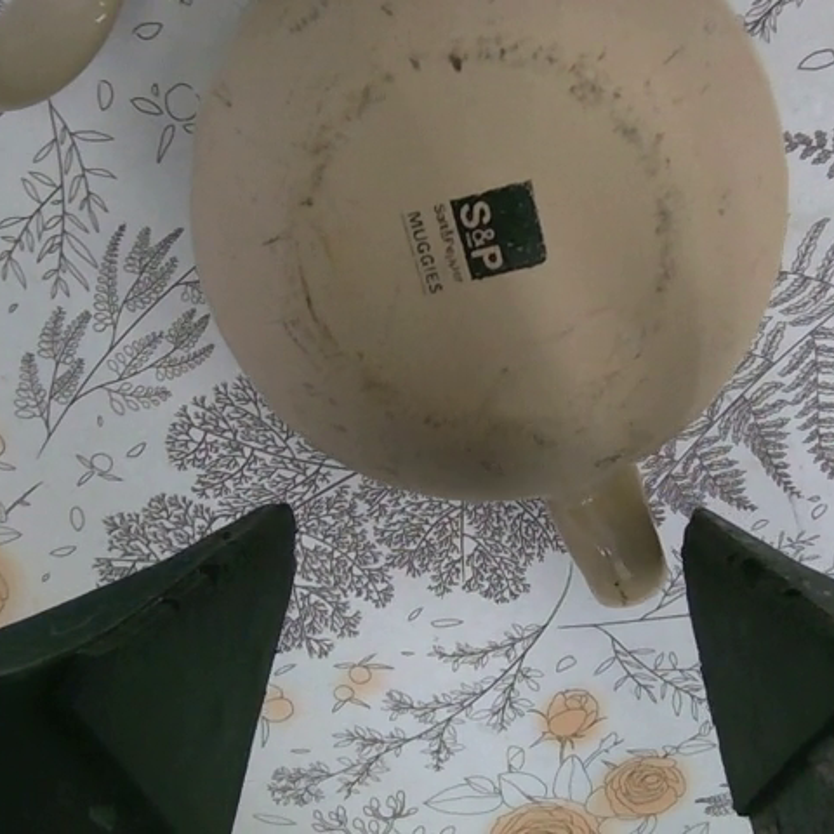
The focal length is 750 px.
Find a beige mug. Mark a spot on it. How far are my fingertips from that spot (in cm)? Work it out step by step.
Where the fingertips would meet: at (484, 519), depth ≈ 14.9 cm
Beige mug: at (489, 183), depth ≈ 9.3 cm
Ahead = object depth - fingertip depth = 9.3 - 14.9 = -5.6 cm
Right of the fingertips ≈ 0.1 cm
Down from the fingertips ≈ -4.9 cm
Straight-line distance = √(ahead² + right² + down²) = √((-5.6)² + 0.1² + (-4.9)²) = 7.4 cm
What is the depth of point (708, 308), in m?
0.103
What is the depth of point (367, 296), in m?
0.098
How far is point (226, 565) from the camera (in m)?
0.110
